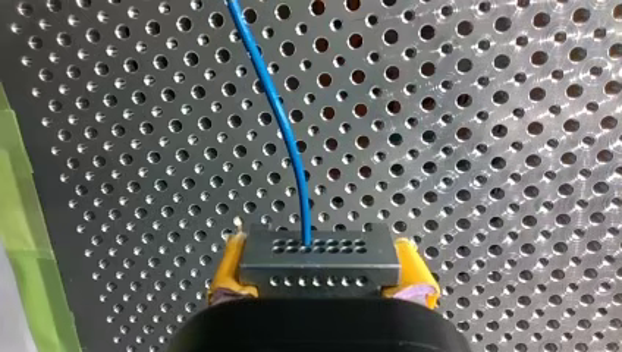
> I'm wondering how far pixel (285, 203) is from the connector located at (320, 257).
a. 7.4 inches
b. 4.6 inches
a
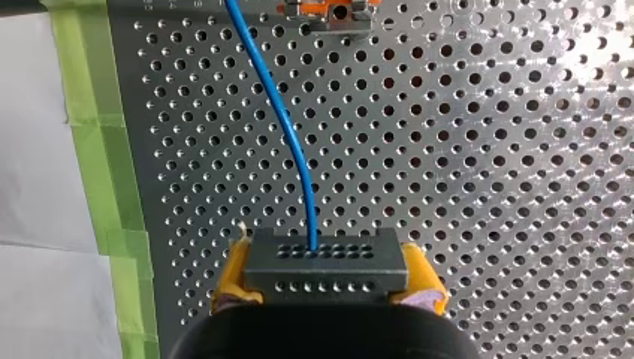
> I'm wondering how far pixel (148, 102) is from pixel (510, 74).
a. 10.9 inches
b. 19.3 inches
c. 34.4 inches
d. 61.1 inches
a
